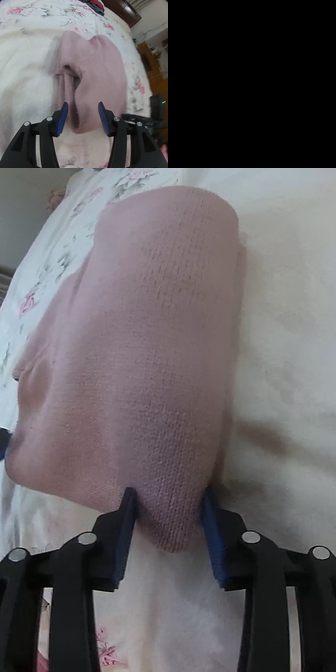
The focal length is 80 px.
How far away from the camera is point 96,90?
6.32 inches

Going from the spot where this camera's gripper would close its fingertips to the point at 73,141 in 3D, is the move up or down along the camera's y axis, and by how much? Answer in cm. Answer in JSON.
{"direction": "down", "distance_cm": 7.8}

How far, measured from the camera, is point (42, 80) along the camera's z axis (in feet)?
0.47

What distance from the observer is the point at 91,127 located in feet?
0.46

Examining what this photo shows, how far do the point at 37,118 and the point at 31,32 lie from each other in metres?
0.22

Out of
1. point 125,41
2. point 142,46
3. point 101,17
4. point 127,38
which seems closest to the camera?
point 101,17

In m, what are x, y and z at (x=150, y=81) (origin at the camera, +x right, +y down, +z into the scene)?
(1.504, -0.065, 1.311)

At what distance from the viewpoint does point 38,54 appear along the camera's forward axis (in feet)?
0.50

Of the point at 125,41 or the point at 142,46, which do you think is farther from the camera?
the point at 142,46

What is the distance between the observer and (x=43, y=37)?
17.3cm

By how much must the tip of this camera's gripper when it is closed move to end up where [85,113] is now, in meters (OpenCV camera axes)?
(0.004, 0.017, 0.006)

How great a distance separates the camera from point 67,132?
0.423 ft

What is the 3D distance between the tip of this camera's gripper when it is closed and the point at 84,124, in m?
0.04

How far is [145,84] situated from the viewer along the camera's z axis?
0.53 m

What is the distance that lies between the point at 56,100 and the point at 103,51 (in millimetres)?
186

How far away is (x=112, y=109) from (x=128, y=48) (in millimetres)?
652

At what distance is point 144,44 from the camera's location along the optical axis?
1.54 m

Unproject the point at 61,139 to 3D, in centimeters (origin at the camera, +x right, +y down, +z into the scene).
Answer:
(-4.2, 10.4, 11.7)

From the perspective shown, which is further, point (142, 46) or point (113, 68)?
point (142, 46)

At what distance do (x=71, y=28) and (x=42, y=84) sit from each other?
250 millimetres

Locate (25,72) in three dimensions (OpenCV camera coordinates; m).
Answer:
(-0.115, -0.023, 0.124)

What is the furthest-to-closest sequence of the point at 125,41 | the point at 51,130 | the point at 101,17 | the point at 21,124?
1. the point at 125,41
2. the point at 101,17
3. the point at 21,124
4. the point at 51,130

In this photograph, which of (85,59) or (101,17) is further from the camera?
(101,17)

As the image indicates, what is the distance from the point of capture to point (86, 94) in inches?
5.77

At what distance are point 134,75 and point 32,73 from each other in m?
0.50

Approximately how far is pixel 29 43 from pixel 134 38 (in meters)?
2.09

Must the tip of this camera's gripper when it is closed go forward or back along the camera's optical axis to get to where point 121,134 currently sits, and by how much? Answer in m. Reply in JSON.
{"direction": "back", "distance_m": 0.077}
